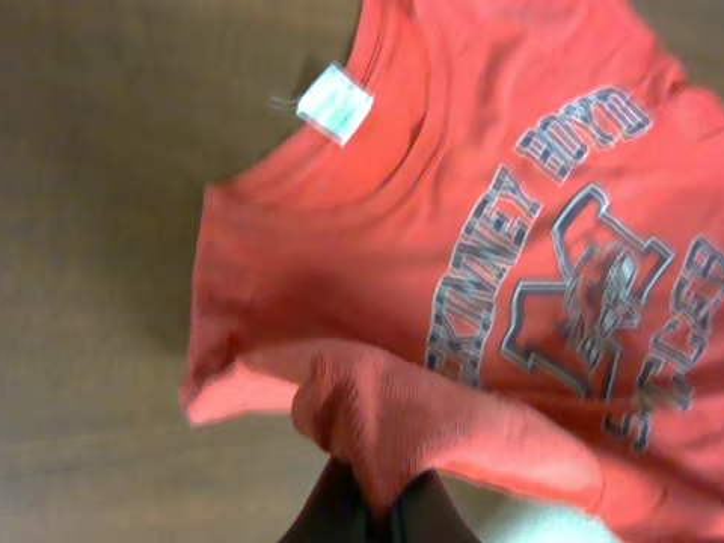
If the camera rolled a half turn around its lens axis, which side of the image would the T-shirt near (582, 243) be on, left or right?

left

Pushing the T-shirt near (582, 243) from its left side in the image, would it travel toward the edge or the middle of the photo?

the edge

